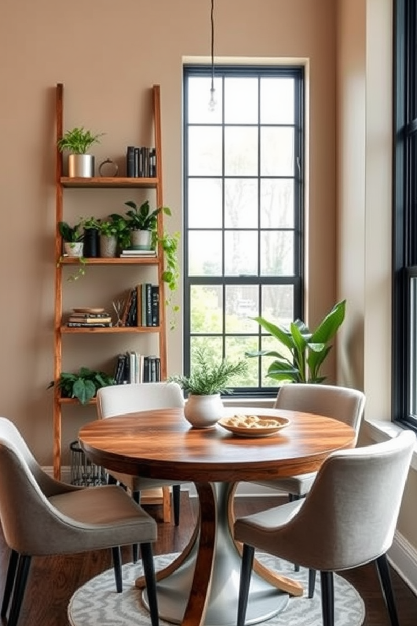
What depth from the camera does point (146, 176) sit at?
4208mm

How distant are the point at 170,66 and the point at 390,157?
1.57m

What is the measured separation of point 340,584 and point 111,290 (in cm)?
223

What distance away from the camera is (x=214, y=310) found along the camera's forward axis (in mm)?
4567

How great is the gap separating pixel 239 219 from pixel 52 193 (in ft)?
3.96

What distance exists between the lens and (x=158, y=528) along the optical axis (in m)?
3.76

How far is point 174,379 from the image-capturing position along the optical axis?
9.61 feet

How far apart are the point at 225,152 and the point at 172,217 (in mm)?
600

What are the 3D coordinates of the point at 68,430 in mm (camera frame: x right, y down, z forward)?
(-878, 732, 4354)

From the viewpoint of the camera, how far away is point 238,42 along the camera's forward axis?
14.3 feet

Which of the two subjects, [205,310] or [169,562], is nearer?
[169,562]

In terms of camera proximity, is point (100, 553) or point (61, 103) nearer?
point (100, 553)

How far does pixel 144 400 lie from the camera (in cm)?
353

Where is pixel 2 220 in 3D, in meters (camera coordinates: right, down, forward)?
(-1.27, -0.57, 4.30)

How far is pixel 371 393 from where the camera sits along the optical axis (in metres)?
3.64

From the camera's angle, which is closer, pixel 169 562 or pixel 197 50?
pixel 169 562

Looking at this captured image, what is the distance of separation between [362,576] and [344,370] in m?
1.27

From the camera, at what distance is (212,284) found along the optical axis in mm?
4560

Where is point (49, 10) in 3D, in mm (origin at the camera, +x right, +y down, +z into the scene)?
(-977, -1854, 4286)

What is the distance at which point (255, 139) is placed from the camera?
456cm

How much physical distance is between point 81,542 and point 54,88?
9.67 ft
